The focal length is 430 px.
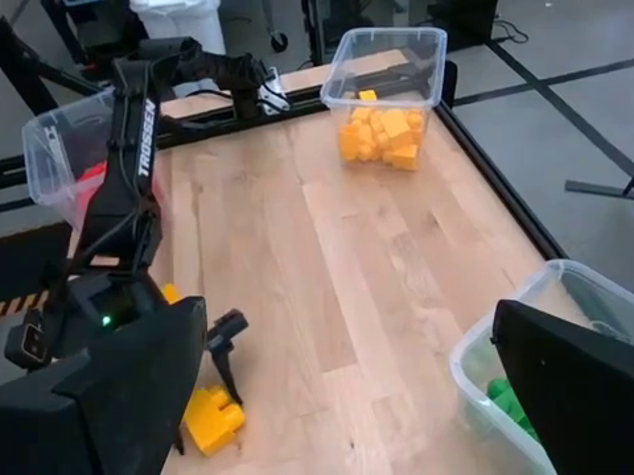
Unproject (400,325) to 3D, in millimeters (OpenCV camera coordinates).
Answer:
(112, 117, 568)

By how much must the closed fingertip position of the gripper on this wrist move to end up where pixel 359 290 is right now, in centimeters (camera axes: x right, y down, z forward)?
(5.1, 5.8, 50.2)

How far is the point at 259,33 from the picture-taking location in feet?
10.093

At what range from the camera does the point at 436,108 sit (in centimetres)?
85.2

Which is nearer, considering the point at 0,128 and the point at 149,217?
the point at 149,217

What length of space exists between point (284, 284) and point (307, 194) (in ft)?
0.622

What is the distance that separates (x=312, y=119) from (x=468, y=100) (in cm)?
172.1

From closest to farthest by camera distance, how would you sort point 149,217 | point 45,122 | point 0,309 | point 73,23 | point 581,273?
point 581,273 < point 149,217 < point 45,122 < point 0,309 < point 73,23

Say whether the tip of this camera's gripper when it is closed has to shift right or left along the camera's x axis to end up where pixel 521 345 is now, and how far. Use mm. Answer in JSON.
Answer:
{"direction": "right", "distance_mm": 36}

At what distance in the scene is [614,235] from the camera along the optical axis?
162.9cm

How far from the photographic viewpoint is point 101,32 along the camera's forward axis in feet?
8.672

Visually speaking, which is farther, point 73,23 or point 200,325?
point 73,23

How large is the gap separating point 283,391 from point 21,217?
2157mm

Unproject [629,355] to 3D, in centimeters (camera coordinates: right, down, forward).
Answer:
(5.5, 2.1, 7.5)

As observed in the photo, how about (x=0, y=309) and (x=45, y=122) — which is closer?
(x=45, y=122)

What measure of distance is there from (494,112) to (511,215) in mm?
1790

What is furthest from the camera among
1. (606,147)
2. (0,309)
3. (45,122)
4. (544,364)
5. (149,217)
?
(606,147)

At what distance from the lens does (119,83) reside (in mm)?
506

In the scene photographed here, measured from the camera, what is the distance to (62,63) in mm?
2792

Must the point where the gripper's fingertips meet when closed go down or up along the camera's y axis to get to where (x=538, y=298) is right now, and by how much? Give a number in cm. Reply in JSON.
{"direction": "down", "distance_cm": 4.2}

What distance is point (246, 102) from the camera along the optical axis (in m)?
0.863

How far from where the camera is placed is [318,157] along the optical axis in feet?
2.667

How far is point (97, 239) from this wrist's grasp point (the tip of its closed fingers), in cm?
42.4

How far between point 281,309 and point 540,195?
1.588m

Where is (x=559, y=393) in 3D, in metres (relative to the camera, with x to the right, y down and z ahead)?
(0.047, 0.031, 0.083)

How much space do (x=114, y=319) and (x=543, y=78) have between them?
263.6 cm

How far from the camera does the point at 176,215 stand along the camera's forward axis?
0.756 m
